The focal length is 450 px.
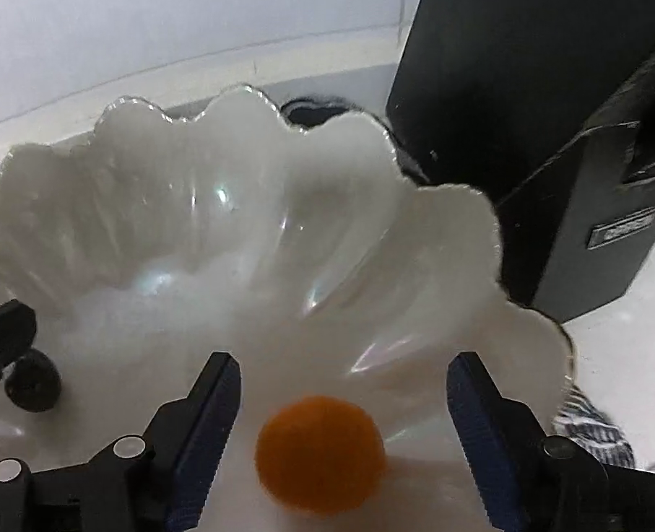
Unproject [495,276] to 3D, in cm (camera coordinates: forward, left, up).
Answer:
(15.1, -5.9, -0.4)

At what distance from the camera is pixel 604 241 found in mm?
155

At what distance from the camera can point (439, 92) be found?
7.35 inches

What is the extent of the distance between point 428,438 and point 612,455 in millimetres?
93

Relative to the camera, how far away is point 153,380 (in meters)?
0.187

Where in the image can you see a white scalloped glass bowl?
(193,192)

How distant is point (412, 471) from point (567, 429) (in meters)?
0.077

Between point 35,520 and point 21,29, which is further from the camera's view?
point 21,29

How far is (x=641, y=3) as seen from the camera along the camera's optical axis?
0.228 feet

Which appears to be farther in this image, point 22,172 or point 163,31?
point 163,31

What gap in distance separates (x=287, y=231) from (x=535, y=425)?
14.7cm

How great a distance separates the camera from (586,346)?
195mm

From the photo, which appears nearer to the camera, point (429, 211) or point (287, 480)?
point (287, 480)

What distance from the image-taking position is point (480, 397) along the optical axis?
91mm

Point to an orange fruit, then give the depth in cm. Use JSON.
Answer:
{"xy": [320, 455], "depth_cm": 14.1}

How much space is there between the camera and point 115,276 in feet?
0.684

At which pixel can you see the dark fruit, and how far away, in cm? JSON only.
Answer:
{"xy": [35, 383], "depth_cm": 16.5}

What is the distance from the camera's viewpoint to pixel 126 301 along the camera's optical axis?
0.674 ft

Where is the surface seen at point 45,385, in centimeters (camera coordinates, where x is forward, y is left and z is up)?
(17.0, 12.9, -5.6)

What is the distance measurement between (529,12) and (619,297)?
0.168 meters
